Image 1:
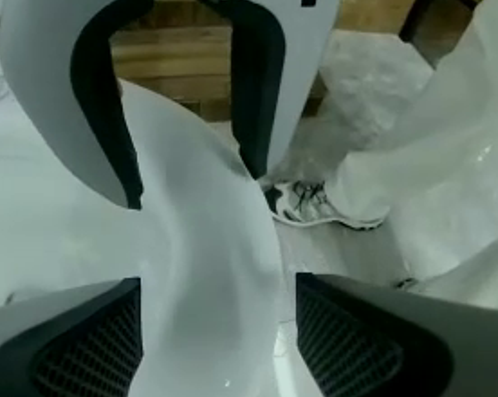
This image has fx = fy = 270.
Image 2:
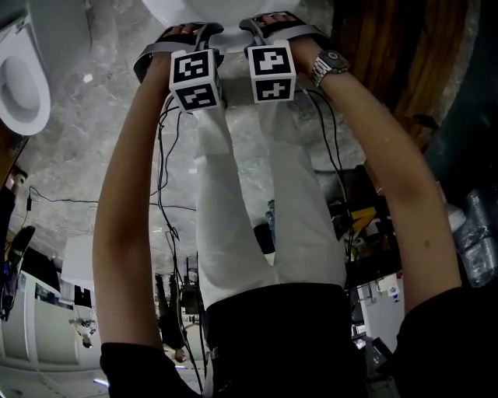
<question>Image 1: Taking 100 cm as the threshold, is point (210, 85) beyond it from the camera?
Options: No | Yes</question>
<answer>No</answer>
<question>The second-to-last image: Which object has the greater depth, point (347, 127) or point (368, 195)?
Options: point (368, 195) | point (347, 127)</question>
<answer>point (347, 127)</answer>
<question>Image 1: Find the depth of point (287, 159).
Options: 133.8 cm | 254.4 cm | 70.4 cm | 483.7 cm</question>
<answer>70.4 cm</answer>
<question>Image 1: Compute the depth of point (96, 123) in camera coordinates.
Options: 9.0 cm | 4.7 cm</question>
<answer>9.0 cm</answer>
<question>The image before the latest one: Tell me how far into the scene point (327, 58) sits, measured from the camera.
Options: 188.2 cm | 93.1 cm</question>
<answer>93.1 cm</answer>
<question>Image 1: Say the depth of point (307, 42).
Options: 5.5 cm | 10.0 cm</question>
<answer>10.0 cm</answer>
